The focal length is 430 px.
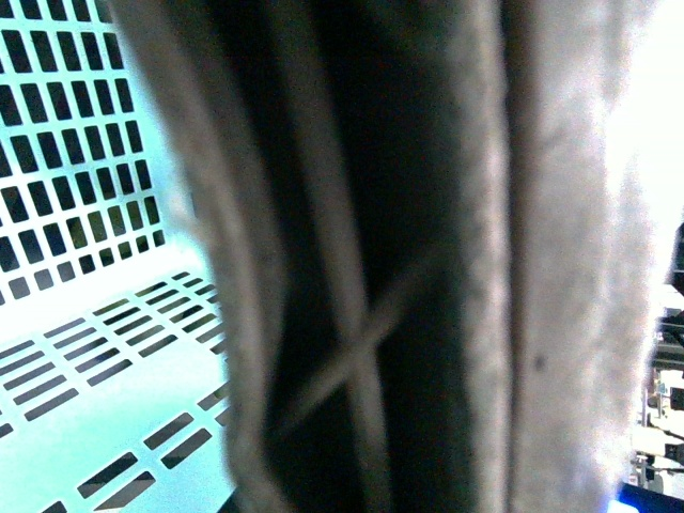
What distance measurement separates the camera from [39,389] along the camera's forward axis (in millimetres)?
238

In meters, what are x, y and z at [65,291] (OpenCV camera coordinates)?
(-0.189, 0.020, 0.290)

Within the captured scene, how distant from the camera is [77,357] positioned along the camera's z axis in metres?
0.26

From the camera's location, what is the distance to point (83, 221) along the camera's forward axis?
29.0 centimetres

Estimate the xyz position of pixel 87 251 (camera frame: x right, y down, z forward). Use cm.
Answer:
(-17.8, -0.7, 29.6)

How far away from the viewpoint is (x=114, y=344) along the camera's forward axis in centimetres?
26.8

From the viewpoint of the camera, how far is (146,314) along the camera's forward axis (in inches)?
11.54

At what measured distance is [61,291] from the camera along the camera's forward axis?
0.29 metres

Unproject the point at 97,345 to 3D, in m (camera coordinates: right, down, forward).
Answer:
(-0.154, 0.053, 0.267)

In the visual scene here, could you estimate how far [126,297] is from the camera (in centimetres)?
30.9

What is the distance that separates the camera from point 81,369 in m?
0.25

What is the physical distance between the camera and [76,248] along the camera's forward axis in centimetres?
29.0
